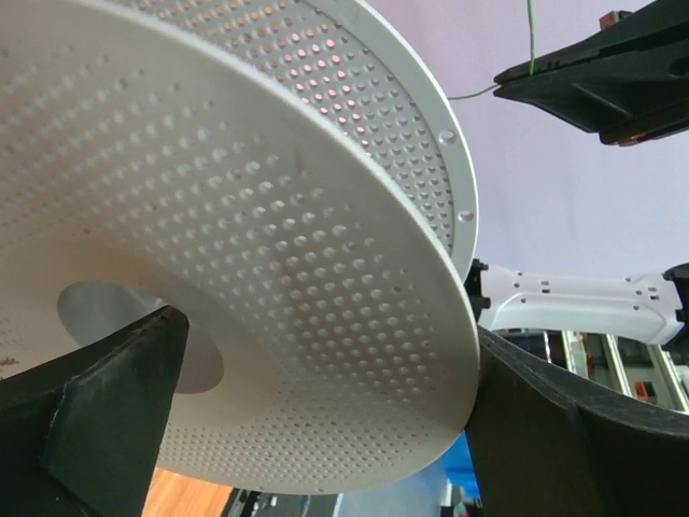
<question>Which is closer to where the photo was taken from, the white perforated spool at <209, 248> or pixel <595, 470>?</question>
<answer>Pixel <595, 470></answer>
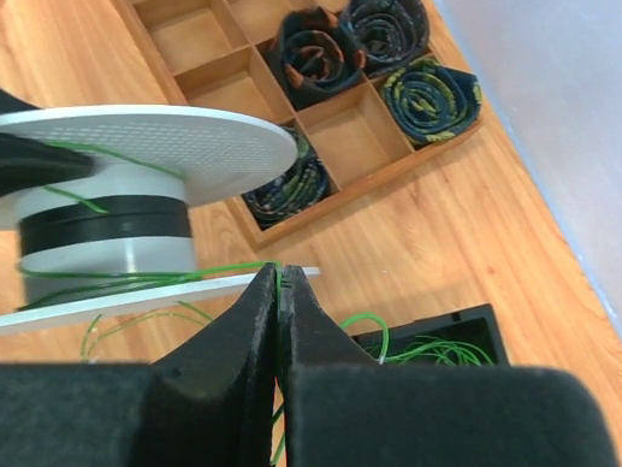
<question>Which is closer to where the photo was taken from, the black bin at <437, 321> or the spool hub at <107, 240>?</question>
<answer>The spool hub</answer>
